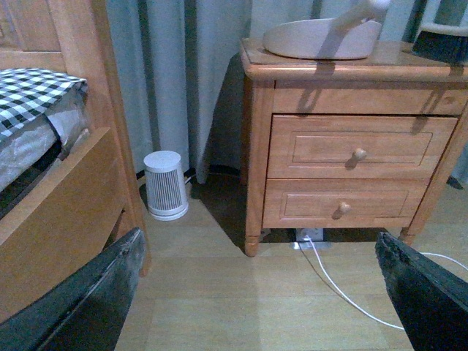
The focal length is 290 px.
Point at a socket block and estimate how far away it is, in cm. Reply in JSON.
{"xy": [311, 235], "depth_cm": 85.9}
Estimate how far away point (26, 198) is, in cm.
32.2
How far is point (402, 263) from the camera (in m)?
0.085
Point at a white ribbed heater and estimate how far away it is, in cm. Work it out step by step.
Position in the image: (166, 185)
Opposite edges: (160, 151), (170, 220)
Apparent span = √((170 − 160)² + (220 − 151)²) = 70 px
Physical span ≈ 22.0 cm
Distance from the camera = focal length × physical span ÷ apparent span = 290 × 22.0 ÷ 70 = 91.1 cm
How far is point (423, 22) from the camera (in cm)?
79.3
